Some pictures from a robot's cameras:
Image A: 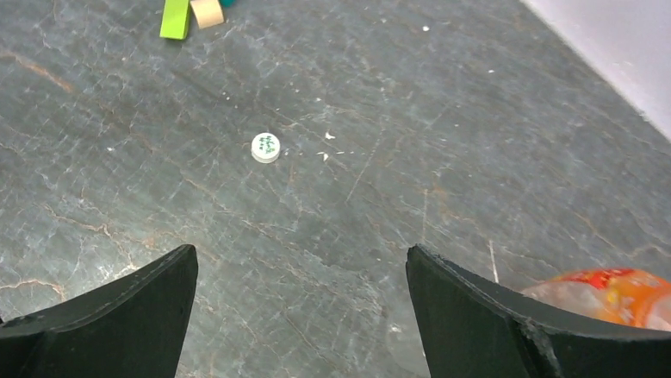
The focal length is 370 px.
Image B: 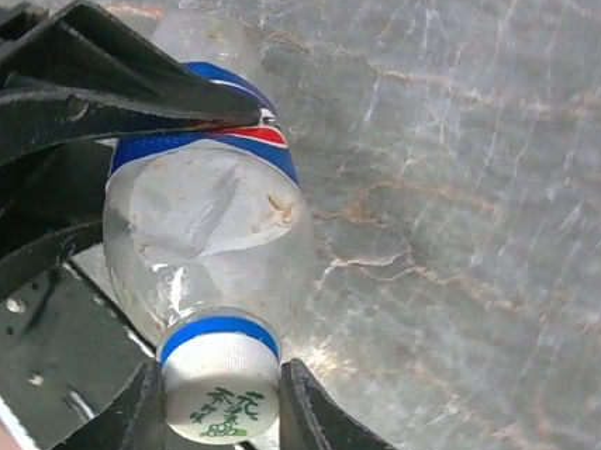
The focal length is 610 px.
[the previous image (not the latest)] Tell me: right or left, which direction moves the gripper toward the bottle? Right.
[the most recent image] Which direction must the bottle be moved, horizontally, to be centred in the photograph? Right.
